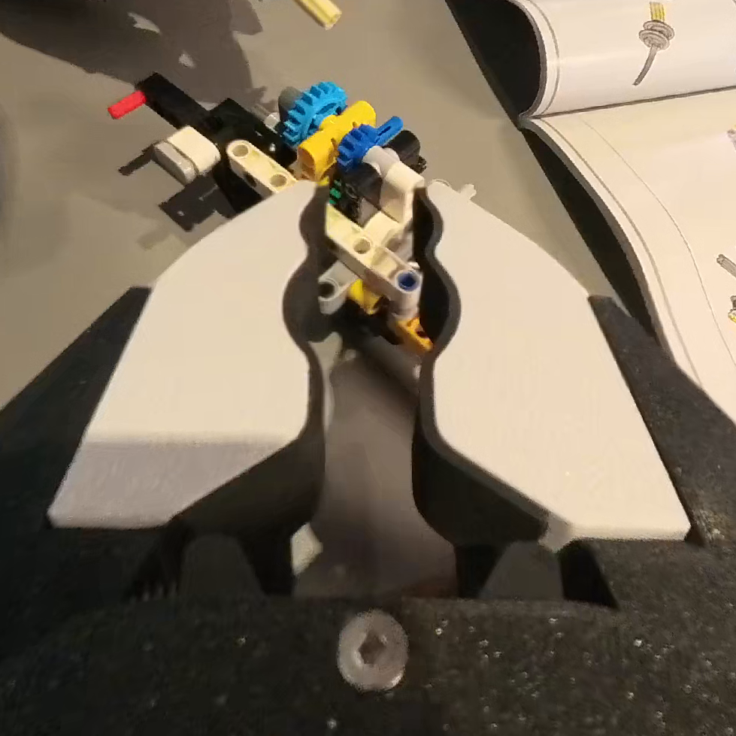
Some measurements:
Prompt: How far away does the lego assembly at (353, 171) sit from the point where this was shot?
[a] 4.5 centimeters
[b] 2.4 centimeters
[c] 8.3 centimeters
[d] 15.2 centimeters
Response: d

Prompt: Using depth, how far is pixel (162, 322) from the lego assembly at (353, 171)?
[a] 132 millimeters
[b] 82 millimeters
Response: b

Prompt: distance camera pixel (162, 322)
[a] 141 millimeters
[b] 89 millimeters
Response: b

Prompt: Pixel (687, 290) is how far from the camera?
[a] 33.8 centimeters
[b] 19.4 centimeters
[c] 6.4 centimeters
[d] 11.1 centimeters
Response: b

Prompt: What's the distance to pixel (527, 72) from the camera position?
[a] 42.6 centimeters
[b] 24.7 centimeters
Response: b

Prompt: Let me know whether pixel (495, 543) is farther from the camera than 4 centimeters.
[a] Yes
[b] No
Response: a

